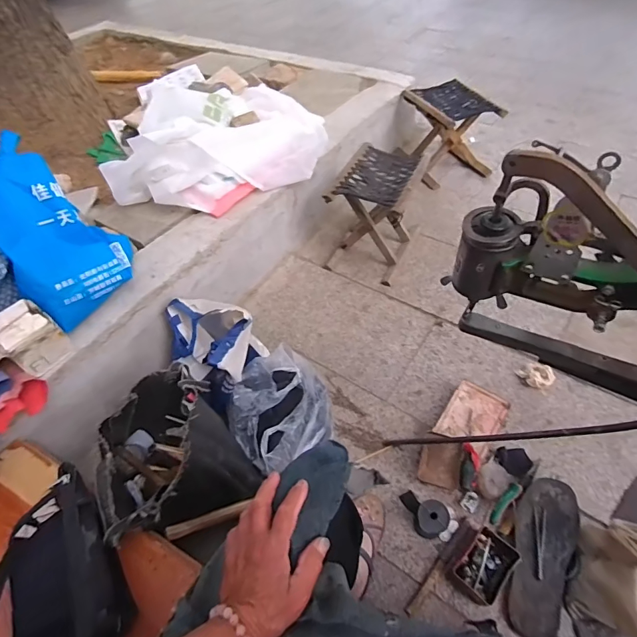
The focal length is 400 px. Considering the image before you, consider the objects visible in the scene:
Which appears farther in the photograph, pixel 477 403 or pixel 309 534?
pixel 477 403

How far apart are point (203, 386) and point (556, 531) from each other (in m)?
0.778

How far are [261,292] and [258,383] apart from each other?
421 millimetres

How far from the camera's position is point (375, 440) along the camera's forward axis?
3.130 feet

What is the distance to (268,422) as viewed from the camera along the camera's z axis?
2.930 feet

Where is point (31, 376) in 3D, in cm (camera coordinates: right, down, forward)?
(-57.0, 11.4, 79.5)

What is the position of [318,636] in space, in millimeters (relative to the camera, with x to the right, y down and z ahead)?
(0, 293, 369)

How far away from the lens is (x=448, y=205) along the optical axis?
1.578 m

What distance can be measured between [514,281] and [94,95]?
168.4 centimetres

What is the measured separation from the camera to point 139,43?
2.266m

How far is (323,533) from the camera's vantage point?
430mm

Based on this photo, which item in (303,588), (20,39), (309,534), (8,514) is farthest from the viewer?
(20,39)

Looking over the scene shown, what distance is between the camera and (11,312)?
2.589 ft

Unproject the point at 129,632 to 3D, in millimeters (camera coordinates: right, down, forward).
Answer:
(-280, 467, 594)

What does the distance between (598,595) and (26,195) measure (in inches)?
50.22

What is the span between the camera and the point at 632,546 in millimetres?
668

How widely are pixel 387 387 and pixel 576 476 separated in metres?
0.438

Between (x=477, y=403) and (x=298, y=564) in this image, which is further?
(x=477, y=403)

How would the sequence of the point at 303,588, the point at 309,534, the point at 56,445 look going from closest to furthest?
the point at 303,588, the point at 309,534, the point at 56,445

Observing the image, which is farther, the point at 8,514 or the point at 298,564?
the point at 8,514

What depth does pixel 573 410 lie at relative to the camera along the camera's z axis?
92.4 centimetres

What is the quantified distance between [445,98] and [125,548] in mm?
1601

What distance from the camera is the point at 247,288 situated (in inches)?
50.12
